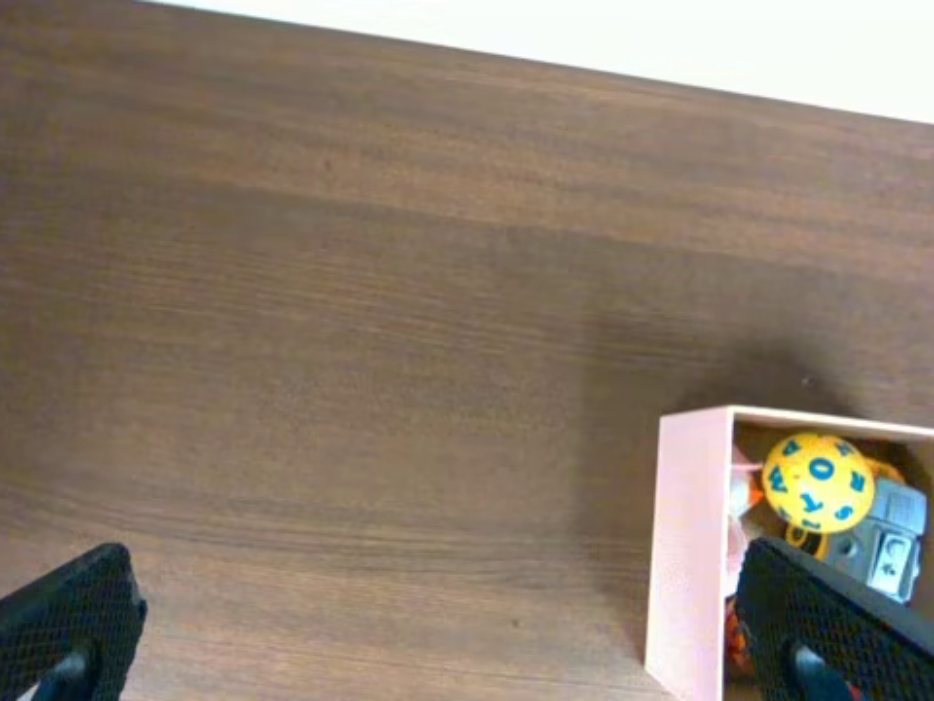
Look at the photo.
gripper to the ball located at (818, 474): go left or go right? right
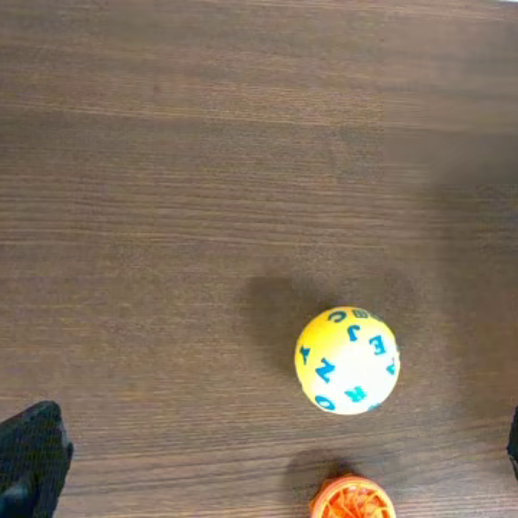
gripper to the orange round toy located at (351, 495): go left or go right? right
